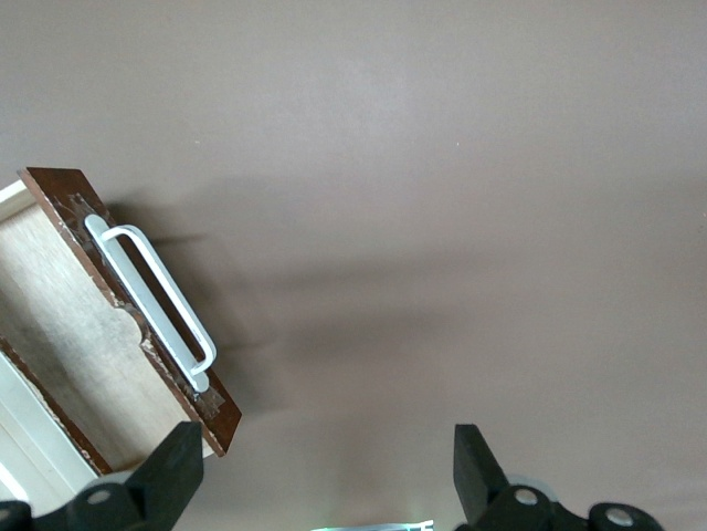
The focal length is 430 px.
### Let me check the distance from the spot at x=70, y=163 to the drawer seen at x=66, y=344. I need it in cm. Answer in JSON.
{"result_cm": 23.6}

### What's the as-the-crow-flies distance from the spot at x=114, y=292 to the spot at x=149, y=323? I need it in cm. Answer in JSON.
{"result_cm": 4.9}

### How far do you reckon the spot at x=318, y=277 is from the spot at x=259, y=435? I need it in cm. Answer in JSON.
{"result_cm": 27.3}

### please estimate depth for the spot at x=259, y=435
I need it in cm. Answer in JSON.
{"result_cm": 66.2}

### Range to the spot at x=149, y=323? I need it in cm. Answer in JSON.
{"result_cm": 42.0}

